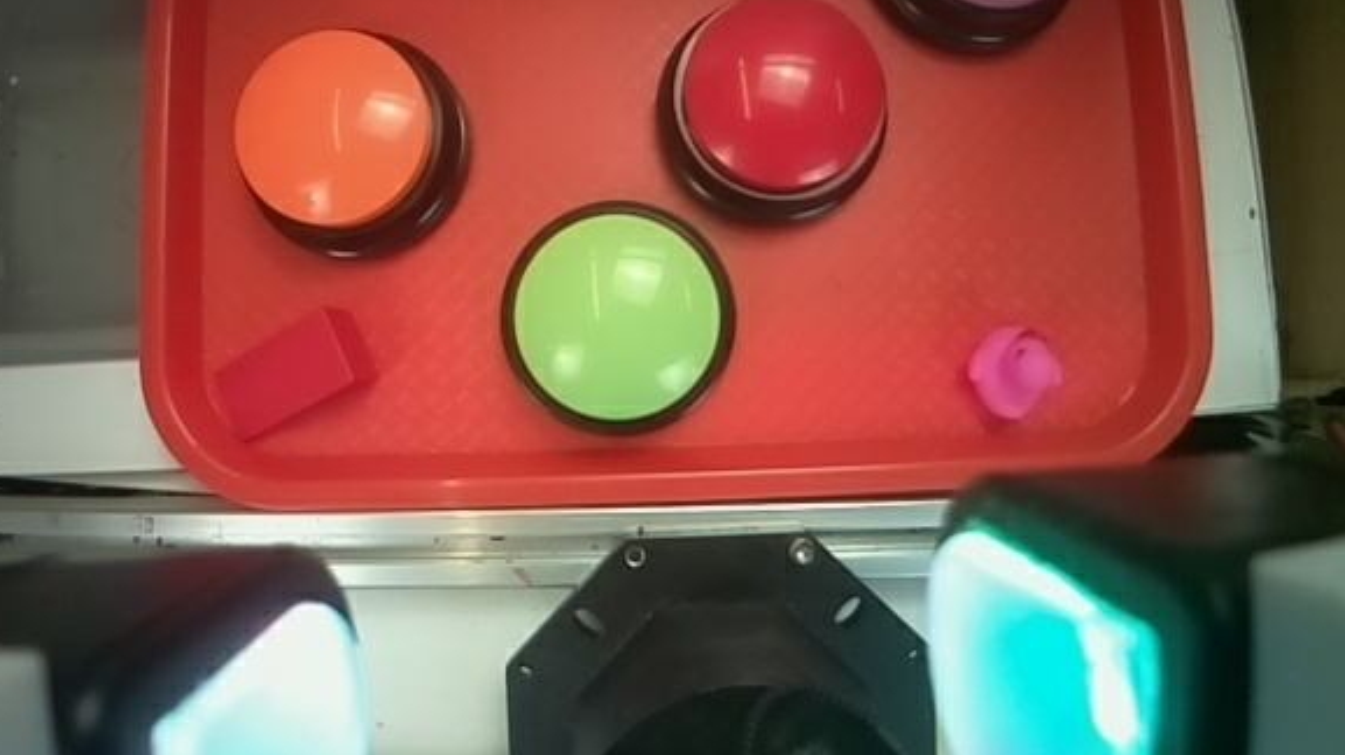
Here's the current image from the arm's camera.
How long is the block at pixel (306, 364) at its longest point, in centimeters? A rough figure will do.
6
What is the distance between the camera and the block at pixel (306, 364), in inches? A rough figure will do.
11
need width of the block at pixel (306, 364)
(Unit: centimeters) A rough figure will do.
3
